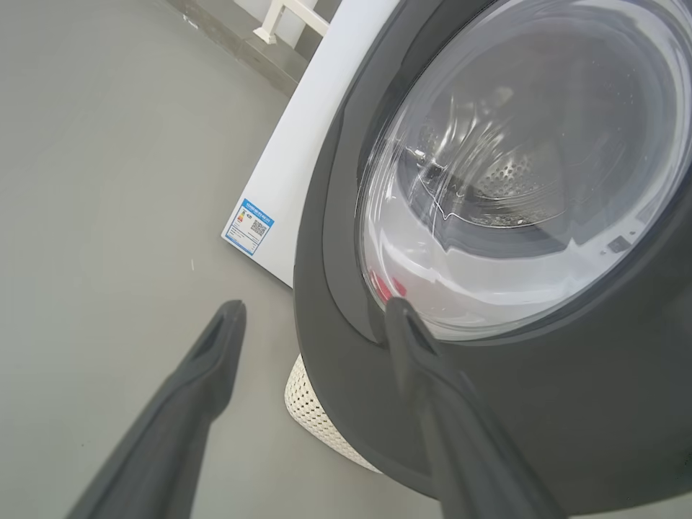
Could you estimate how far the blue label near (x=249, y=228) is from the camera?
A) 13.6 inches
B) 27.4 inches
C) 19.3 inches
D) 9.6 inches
B
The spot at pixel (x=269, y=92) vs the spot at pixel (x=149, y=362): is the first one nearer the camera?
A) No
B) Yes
A
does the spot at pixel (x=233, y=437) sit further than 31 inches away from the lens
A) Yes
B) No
B
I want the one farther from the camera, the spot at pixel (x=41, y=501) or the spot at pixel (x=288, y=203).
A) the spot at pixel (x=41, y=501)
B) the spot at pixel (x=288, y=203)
B
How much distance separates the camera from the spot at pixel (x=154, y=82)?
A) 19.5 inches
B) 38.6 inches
B
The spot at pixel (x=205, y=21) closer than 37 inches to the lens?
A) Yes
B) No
B
